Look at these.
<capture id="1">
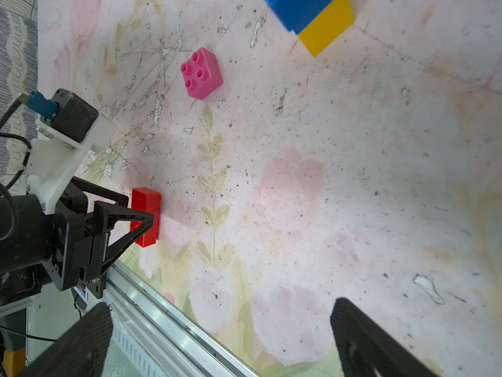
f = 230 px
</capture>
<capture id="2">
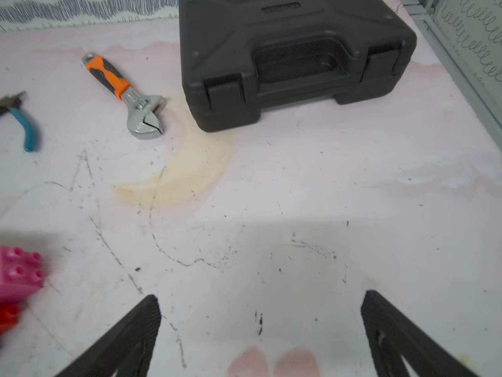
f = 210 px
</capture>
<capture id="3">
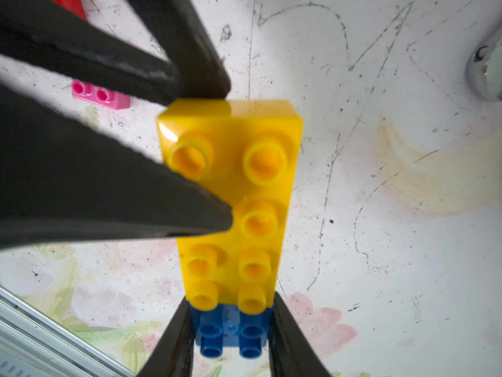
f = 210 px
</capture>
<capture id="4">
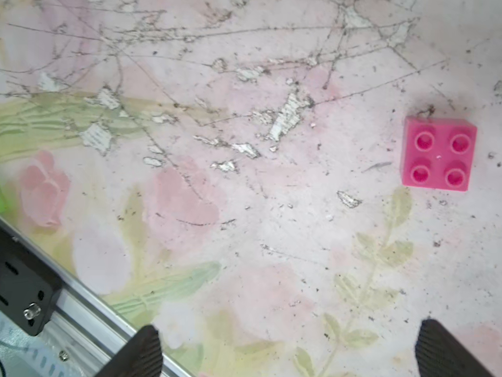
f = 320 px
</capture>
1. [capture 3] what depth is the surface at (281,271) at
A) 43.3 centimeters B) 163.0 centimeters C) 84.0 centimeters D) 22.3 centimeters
D
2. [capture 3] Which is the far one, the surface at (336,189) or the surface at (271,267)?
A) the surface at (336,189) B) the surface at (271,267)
A
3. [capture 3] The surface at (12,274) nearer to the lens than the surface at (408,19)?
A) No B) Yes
A
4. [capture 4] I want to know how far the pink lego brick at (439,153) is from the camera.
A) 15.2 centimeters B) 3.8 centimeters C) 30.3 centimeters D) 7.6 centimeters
A
